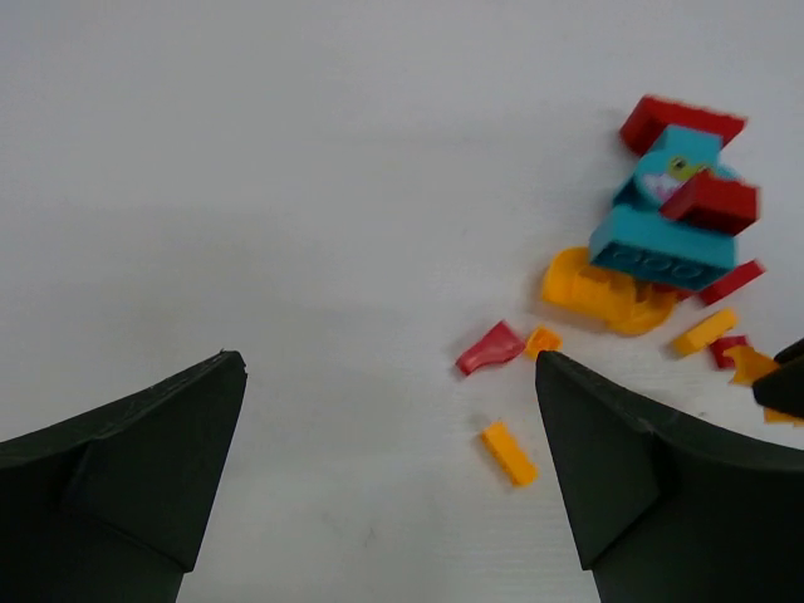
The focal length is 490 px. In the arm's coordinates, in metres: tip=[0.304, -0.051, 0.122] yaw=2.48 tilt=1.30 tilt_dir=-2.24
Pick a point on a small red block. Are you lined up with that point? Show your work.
Small red block: at (500, 346)
Where the gripper would land if lowered straight down: (386, 425)
Error right in the picture ≈ 0.058 m
Error up in the picture ≈ 0.038 m
Picture right, in the arm's axes = (cos(yaw), sin(yaw)) = (cos(2.48), sin(2.48)) = (-0.789, 0.614)
Picture up, in the arm's axes = (-sin(yaw), cos(yaw)) = (-0.614, -0.789)
Move = error right · picture right + error up · picture up = 0.058 · (-0.789, 0.614) + 0.038 · (-0.614, -0.789) = (-0.069, 0.006) m
Goal = tip + move = (0.304, -0.051) + (-0.069, 0.006) = (0.235, -0.045) m
Length of the move = √((-0.069)² + 0.006²) = 0.069 m
Lined up (within 0.02 m)? 0.069 ≥ 0.02, so no
